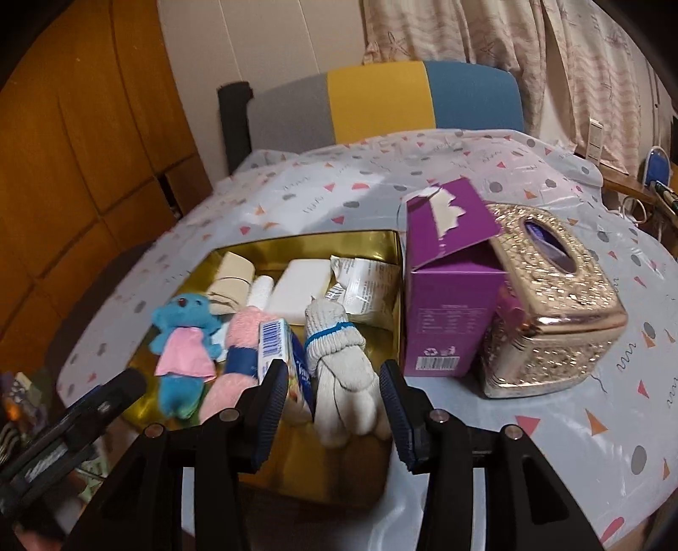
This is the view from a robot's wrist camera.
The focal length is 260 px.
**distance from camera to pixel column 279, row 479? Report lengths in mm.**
167

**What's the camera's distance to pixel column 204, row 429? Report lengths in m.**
0.066

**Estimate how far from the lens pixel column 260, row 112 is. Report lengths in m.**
0.882

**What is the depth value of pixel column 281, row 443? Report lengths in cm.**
19.0

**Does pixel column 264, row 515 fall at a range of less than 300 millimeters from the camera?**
Yep

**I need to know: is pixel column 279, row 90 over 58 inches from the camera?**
Nope

